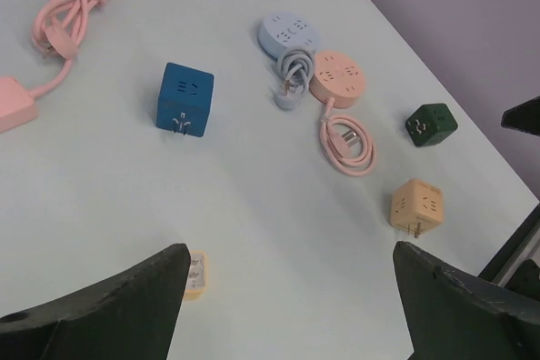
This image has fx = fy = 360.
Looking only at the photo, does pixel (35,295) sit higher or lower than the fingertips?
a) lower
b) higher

a

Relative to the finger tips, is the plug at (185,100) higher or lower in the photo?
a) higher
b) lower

a

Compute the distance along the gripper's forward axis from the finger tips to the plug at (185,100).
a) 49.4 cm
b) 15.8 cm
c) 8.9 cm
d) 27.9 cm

d

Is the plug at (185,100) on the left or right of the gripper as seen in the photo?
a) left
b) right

a

